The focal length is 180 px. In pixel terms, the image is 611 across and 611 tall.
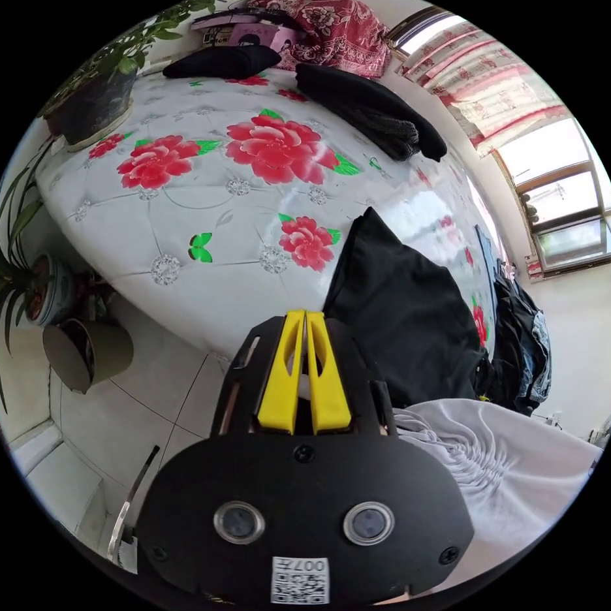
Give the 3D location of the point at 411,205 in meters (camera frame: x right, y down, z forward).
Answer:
(0.288, -0.276, 0.410)

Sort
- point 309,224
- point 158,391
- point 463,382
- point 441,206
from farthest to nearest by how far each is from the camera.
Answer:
point 158,391 > point 441,206 > point 463,382 > point 309,224

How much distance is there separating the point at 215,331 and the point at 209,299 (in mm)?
39

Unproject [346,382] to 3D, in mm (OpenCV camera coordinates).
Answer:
(17, 33, 73)

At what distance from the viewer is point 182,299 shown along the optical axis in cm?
18.5

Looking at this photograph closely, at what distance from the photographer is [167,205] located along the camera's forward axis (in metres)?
0.18

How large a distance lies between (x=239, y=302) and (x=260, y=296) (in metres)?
0.03

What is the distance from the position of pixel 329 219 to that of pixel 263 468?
1.035 feet

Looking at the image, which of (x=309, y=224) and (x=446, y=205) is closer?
(x=309, y=224)

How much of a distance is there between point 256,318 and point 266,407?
0.16 meters

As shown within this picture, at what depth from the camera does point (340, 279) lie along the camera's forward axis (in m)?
0.27

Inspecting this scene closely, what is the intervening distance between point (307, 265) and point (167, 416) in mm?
1228

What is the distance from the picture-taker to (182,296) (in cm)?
18.5

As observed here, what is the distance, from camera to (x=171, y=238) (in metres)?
0.18

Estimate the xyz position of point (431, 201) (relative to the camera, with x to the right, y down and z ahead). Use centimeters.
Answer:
(42.6, -35.8, 48.0)

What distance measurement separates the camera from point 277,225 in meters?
0.25

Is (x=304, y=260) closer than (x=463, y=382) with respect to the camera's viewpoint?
Yes

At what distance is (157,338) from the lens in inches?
33.51

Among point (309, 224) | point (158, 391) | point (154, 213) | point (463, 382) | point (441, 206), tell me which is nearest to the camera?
point (154, 213)

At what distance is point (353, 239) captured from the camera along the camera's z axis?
11.58 inches

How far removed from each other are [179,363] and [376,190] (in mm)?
1193

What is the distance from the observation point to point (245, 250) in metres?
0.22

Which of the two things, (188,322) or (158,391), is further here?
(158,391)
